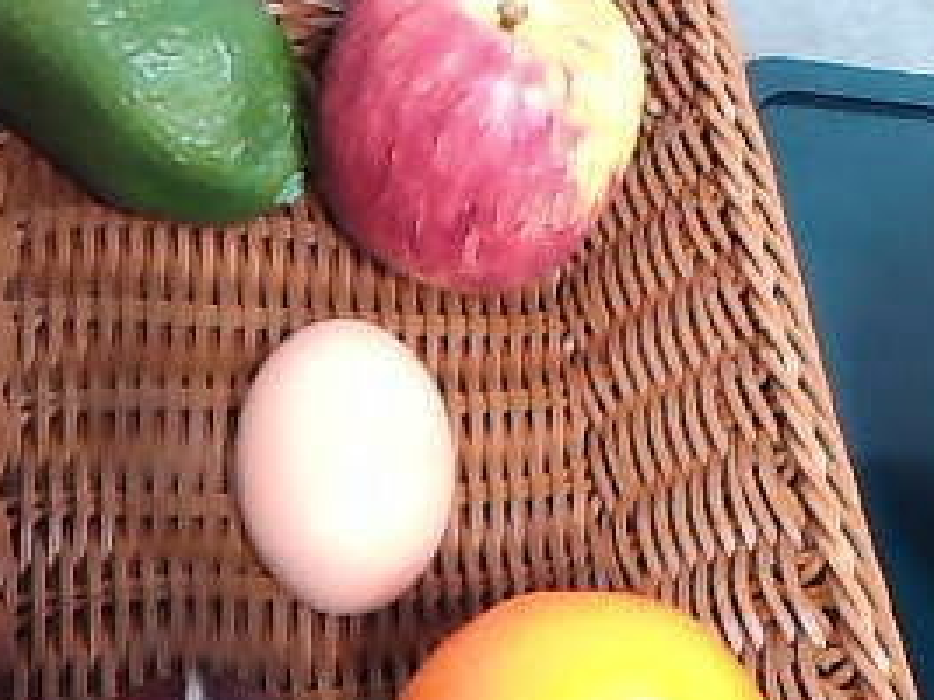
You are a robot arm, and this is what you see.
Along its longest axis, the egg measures 60 mm.
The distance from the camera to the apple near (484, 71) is 325 mm.
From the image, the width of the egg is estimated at 43 mm.
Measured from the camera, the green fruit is 321 mm away.
